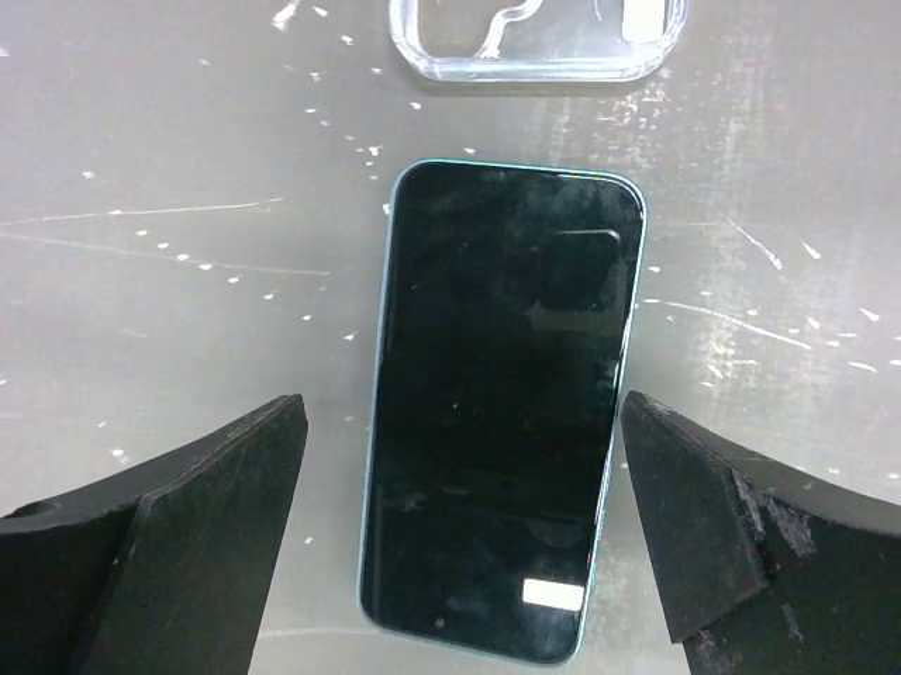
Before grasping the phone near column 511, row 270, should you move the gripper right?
yes
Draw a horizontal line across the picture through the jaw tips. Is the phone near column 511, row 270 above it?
yes
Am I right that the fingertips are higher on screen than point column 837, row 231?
no
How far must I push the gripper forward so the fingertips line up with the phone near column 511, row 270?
3.2 centimeters
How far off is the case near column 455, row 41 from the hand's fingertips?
10.3 centimeters
